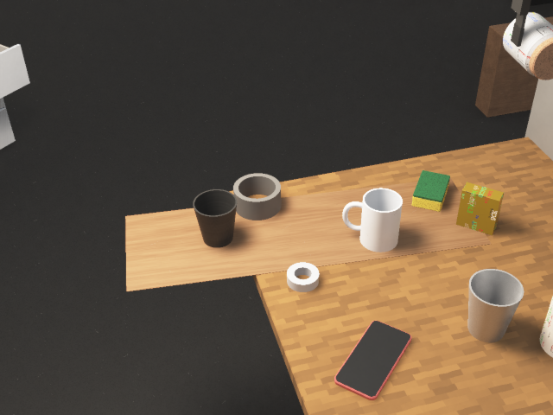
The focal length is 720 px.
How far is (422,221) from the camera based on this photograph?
1449 millimetres

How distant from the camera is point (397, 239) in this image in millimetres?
1385

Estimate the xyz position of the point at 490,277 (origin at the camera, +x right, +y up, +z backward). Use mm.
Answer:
(356, -117, -1203)

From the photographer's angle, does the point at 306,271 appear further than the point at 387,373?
Yes

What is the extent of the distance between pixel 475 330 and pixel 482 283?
80mm

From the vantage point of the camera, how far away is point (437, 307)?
4.155 ft

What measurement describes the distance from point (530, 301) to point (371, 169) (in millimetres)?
468

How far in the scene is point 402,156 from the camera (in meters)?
2.80

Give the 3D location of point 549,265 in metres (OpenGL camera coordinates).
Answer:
(0.508, -0.109, -1.344)

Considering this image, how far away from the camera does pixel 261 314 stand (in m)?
2.16

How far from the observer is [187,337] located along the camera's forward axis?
2096 millimetres

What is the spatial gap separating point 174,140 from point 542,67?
188.0 centimetres

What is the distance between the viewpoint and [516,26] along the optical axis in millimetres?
1250

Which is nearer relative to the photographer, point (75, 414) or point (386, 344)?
point (386, 344)

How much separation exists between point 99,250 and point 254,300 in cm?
57.2

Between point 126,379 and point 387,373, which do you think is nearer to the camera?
point 387,373

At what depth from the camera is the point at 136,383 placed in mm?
1970
